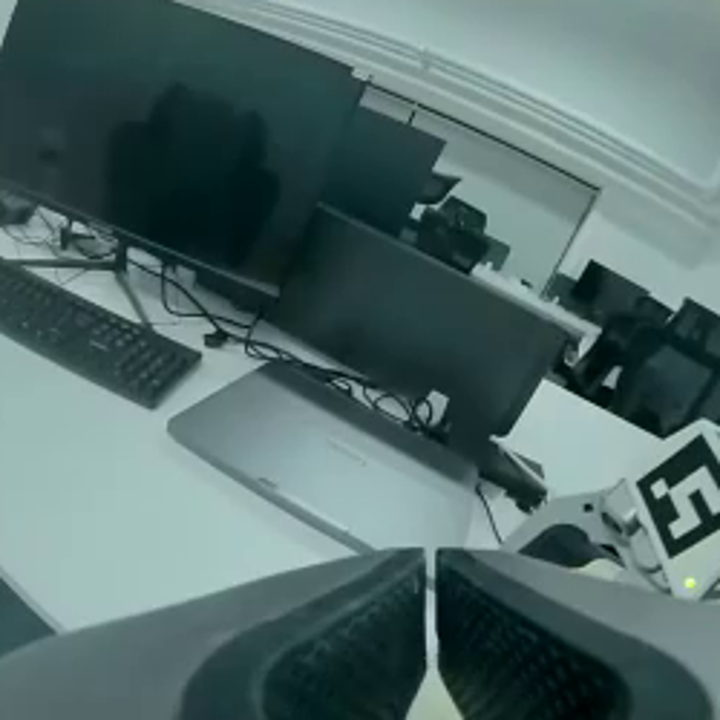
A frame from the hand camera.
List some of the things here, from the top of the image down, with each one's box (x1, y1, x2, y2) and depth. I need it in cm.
black computer monitor: [323, 107, 444, 236]; 86.2 cm
black office chair: [415, 199, 490, 274]; 286.4 cm
black computer monitor: [271, 207, 570, 455]; 74.0 cm
black computer monitor: [564, 259, 651, 328]; 333.4 cm
silver laptop: [170, 363, 475, 553]; 51.1 cm

